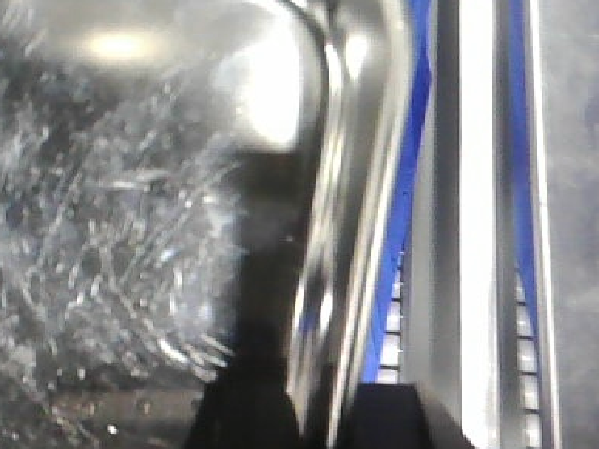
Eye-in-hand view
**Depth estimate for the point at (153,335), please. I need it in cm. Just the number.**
15.0

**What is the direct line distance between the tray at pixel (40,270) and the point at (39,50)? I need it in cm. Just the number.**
4.4

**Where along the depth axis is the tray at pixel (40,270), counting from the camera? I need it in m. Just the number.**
0.150

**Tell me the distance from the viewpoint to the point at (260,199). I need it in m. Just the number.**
0.150

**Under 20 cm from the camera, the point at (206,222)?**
yes

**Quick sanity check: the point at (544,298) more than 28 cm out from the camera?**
no

